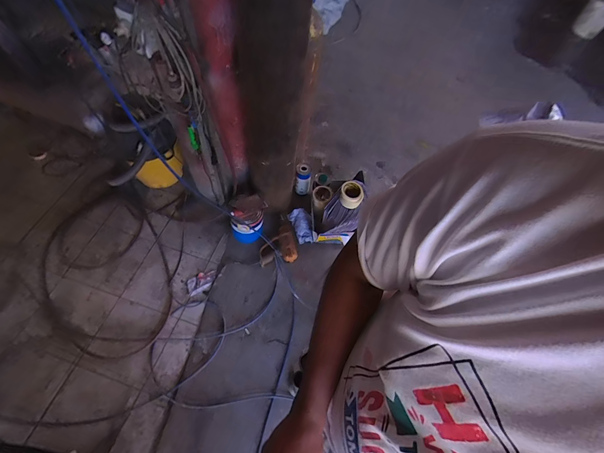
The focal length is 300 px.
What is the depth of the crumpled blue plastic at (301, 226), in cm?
163.2
